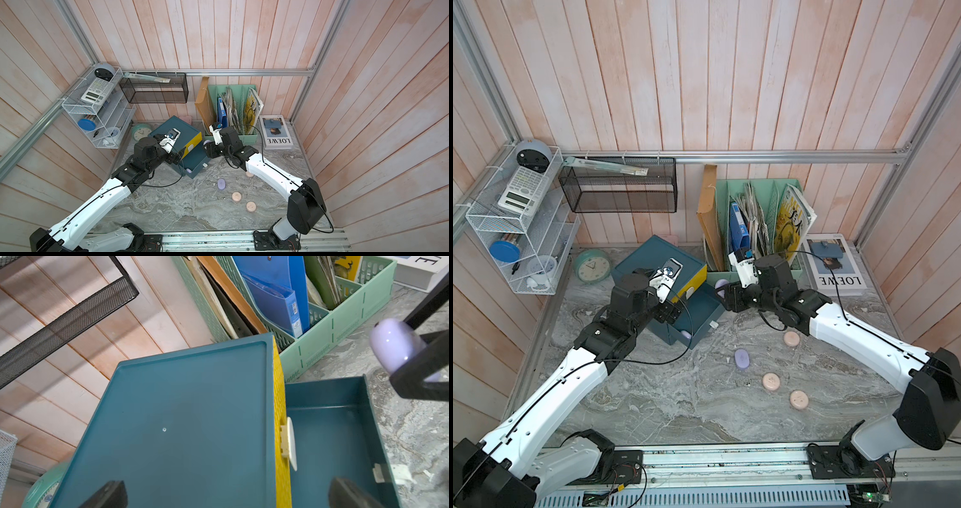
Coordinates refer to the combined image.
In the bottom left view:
| the lilac earphone case at column 392, row 346 alignment move from the gripper axis | right 97 mm, up 39 mm |
| camera-to-lilac earphone case at column 392, row 346 distance | 127 mm |
